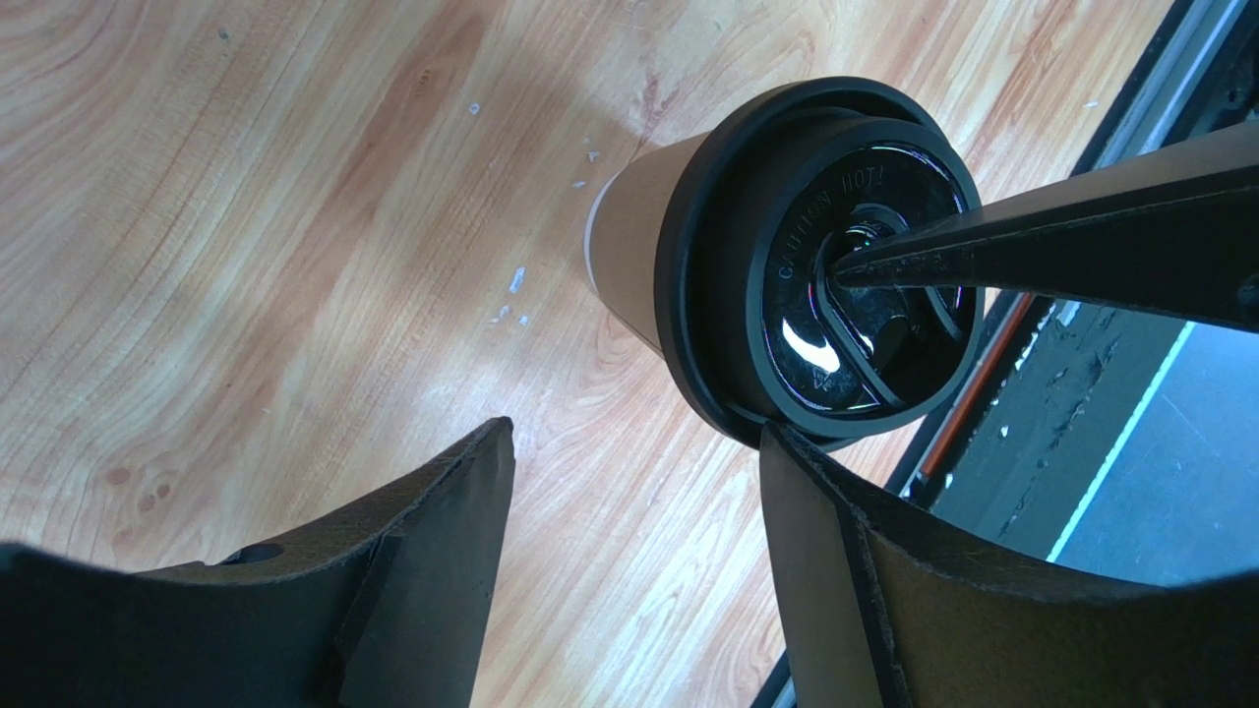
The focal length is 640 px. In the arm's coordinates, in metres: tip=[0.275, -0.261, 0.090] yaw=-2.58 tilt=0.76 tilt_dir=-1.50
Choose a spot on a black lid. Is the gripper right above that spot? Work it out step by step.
Black lid: at (739, 252)
Where the gripper would land: (541, 366)
Gap right in the image ~ 0.013 m
Gap up in the image ~ 0.045 m
Image right, in the arm's axes = (cos(yaw), sin(yaw)) = (cos(-2.58), sin(-2.58)) = (-0.846, -0.533)
Image up, in the arm's axes = (-sin(yaw), cos(yaw)) = (0.533, -0.846)
Move = gap right * image right + gap up * image up = 0.013 * (-0.846, -0.533) + 0.045 * (0.533, -0.846) = (0.013, -0.045) m
Target = tip + move = (0.275, -0.261) + (0.013, -0.045) = (0.288, -0.306) m
Length of the move = sqrt(0.013**2 + (-0.045)**2) = 0.047 m
Lined up (within 0.02 m)? 0.047 >= 0.02, so no
